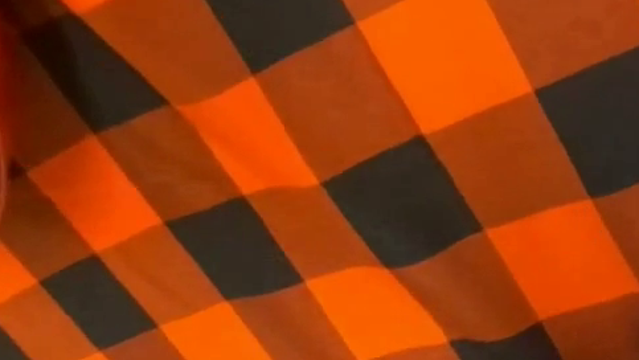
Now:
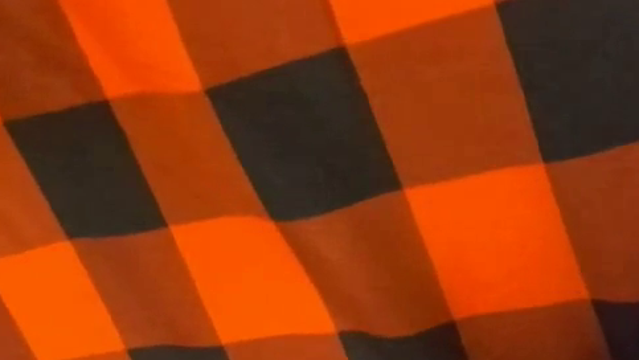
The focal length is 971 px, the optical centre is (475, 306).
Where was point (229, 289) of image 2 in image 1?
[359, 321]
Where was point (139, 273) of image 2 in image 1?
[285, 318]
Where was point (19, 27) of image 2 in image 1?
[168, 153]
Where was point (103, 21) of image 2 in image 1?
[233, 141]
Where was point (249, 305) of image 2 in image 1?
[376, 330]
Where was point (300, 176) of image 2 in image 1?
[403, 232]
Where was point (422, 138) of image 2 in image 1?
[493, 192]
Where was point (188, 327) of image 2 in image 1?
[330, 353]
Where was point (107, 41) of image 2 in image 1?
[238, 155]
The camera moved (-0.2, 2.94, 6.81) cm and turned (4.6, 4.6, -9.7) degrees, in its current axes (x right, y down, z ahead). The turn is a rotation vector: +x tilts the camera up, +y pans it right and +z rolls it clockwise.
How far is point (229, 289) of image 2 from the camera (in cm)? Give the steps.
Match in image 1: (359, 321)
Lens distortion: small
Corrected for the turn = (359, 321) rotated by (-4.6, -4.6, 9.7) degrees = (271, 373)
Parallax in y = 373 - 289 = 84 px
Pixels from centre = 373 - 306 = 67 px
Depth = (focal length * move down - pixels from centre * move ahead) / parallax = (971 * 2.94 - 67 * 6.81) / 84 = (2854.74 - 456.27) / 84 = 2398.47 / 84 = 28.6 cm
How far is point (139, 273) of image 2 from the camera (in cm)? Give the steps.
Match in image 1: (285, 318)
Lens distortion: small
Corrected for the turn = (285, 318) rotated by (-4.6, -4.6, 9.7) degrees = (196, 357)
Parallax in y = 357 - 273 = 84 px
Pixels from centre = 357 - 306 = 51 px
Depth = (focal length * move down - pixels from centre * move ahead) / parallax = (971 * 2.94 - 51 * 6.81) / 84 = (2854.74 - 347.31) / 84 = 2507.43 / 84 = 29.9 cm
